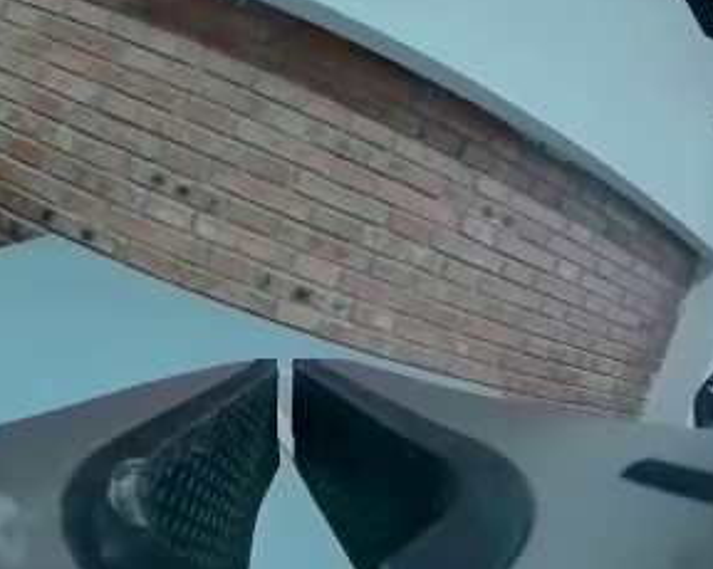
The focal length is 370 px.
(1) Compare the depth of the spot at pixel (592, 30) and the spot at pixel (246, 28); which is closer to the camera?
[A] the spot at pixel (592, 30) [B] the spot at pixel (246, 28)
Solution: B
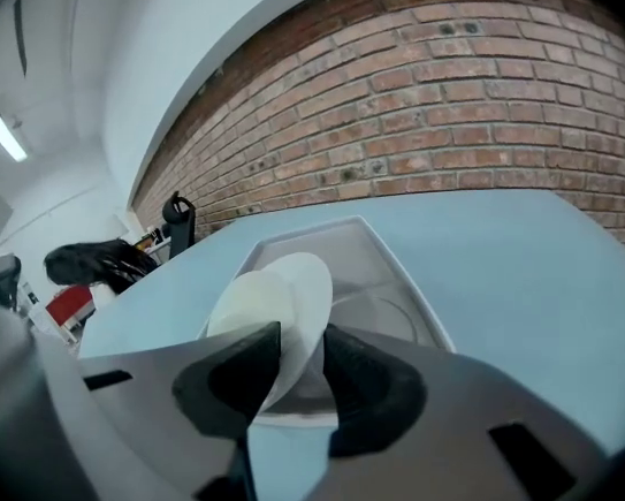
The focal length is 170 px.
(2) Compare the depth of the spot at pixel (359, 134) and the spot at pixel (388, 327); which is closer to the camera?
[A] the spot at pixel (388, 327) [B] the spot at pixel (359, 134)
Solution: A
